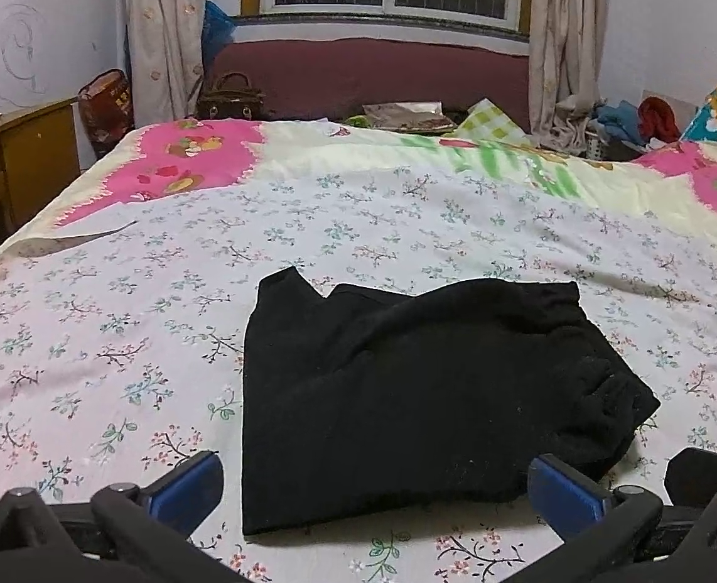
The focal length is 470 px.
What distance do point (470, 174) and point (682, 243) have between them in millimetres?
411

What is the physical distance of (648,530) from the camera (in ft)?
0.240

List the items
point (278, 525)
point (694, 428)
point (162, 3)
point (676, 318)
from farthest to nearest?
point (162, 3), point (676, 318), point (694, 428), point (278, 525)

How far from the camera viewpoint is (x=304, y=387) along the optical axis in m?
0.345

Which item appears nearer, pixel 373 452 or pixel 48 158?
pixel 373 452

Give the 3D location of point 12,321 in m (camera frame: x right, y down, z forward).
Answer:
(-0.395, 0.021, 0.434)

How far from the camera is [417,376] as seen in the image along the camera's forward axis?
350 mm

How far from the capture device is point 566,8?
1819 millimetres

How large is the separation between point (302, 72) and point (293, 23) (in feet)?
0.951

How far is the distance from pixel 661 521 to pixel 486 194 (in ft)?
2.407

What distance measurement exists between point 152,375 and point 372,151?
2.104 ft

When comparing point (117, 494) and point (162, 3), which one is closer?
point (117, 494)

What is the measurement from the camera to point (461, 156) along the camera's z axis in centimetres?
90.5

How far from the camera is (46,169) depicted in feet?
3.688

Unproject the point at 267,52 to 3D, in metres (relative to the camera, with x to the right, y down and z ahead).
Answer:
(-0.429, -1.138, 2.007)

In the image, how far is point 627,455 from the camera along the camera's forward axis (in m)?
0.333

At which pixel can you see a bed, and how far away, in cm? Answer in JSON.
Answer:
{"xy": [56, 352], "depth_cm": 39.7}

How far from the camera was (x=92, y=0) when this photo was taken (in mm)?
1676
